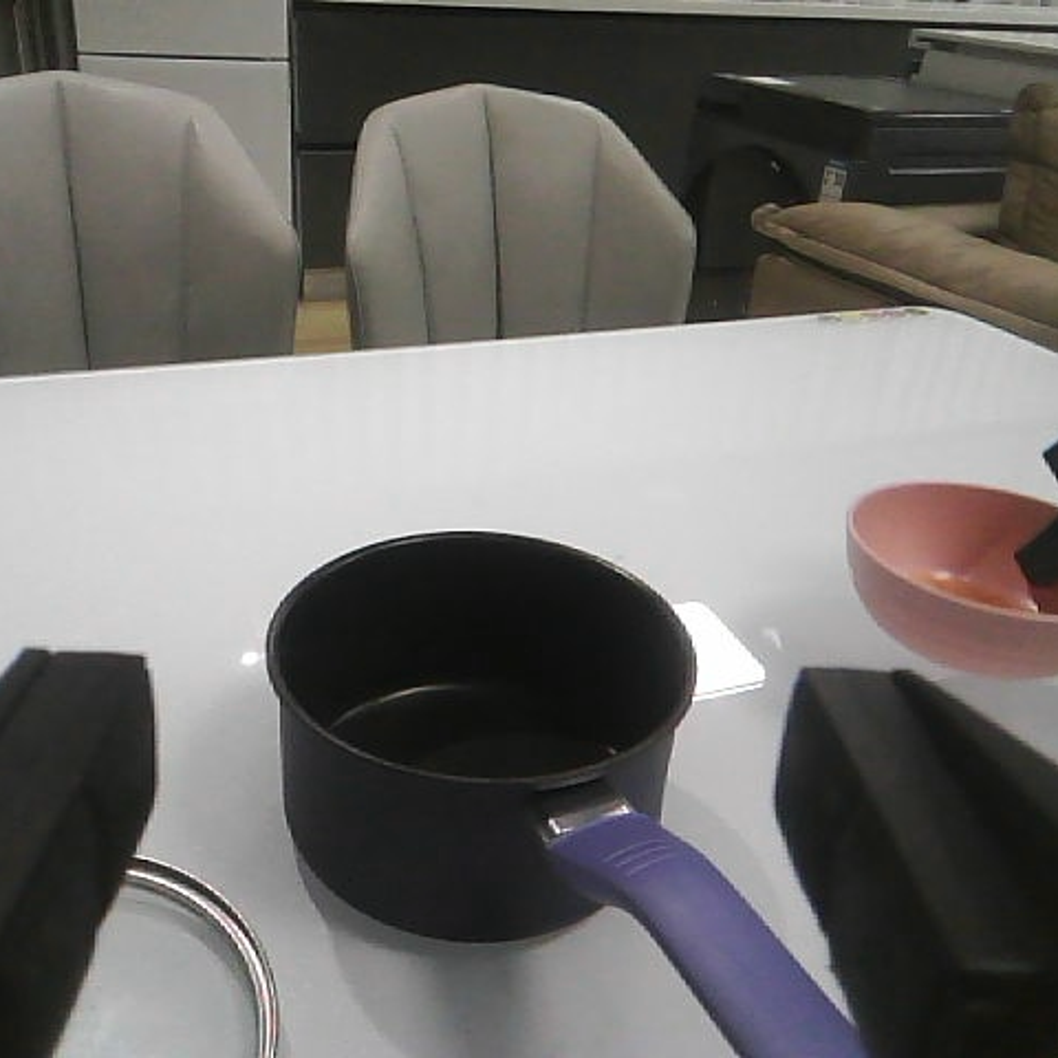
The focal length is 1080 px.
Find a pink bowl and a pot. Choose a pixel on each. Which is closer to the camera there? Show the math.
Pink bowl: at (953, 618), depth ≈ 46.2 cm
Pot: at (483, 688), depth ≈ 52.2 cm
Compare the depths: 46.2 < 52.2
Answer: pink bowl
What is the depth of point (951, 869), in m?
0.080
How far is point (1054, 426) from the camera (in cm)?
88.8
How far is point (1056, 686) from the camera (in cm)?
56.6
